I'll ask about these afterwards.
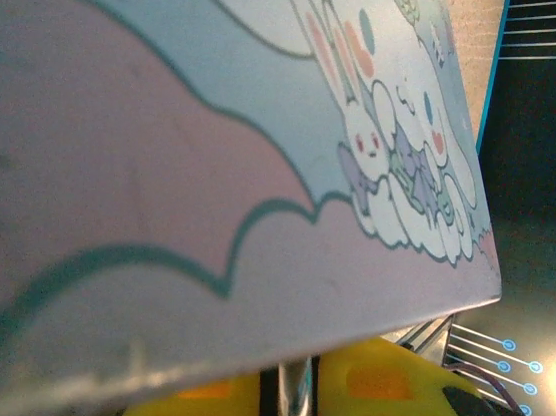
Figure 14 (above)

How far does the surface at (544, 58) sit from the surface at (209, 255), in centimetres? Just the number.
67.3
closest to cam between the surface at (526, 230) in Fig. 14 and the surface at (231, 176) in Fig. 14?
surface at (231, 176) in Fig. 14
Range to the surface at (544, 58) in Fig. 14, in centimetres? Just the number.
54.5
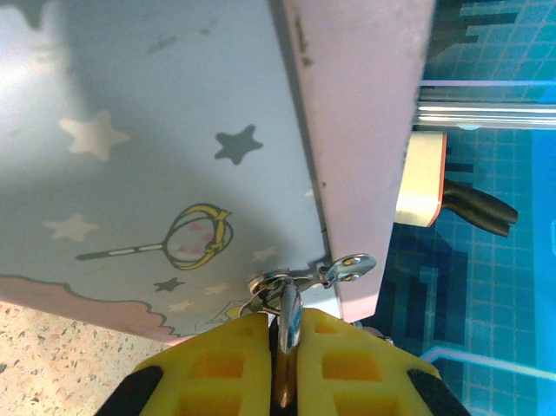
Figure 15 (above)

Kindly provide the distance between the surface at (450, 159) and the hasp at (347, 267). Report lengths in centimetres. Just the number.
75.0
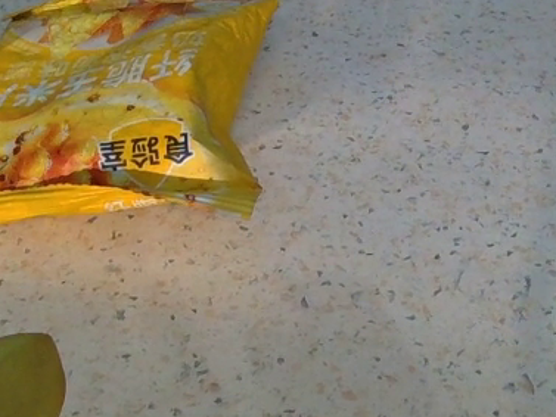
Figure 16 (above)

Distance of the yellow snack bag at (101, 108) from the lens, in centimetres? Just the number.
20.4
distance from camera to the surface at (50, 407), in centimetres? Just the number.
9.9
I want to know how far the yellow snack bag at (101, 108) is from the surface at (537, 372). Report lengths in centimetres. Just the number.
16.8
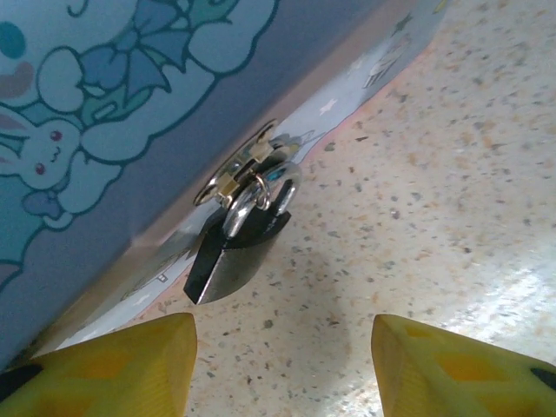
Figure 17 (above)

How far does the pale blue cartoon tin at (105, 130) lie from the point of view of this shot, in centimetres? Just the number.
5.9
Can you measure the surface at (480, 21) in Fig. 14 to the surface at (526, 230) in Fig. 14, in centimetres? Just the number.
31.6
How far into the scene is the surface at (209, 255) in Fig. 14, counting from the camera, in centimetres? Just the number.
4.5
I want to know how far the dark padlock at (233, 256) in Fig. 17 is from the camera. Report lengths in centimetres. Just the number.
9.5
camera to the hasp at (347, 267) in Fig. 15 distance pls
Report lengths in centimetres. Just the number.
9.2
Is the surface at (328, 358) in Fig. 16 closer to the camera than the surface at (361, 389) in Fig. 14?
No
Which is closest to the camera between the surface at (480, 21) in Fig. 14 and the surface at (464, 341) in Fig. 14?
surface at (480, 21) in Fig. 14
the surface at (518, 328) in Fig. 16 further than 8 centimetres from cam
Yes
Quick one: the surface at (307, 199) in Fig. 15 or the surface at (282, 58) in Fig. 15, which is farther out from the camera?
surface at (307, 199) in Fig. 15
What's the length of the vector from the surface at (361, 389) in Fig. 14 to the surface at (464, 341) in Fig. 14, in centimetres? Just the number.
67.5
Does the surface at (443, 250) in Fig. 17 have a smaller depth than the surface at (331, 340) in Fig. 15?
No
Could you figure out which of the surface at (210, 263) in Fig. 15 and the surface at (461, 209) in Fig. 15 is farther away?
surface at (461, 209) in Fig. 15
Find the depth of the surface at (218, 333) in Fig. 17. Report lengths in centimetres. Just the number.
13.2
